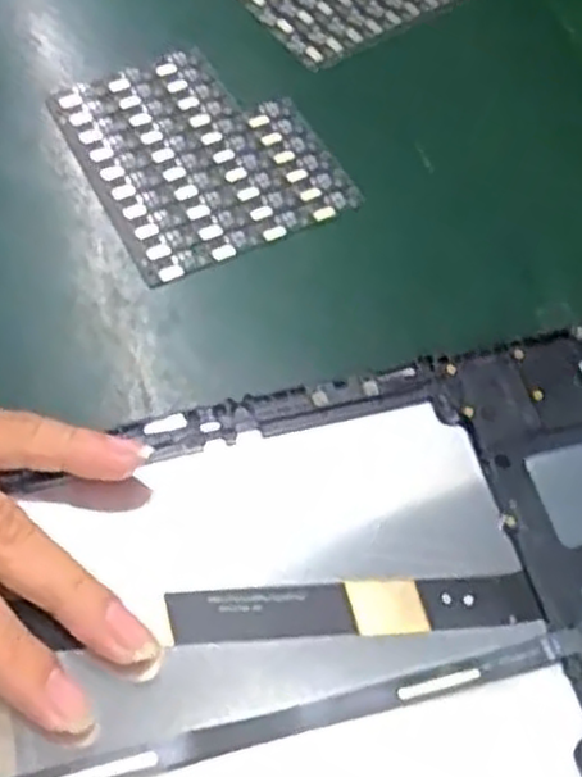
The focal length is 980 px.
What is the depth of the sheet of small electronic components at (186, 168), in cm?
36.0
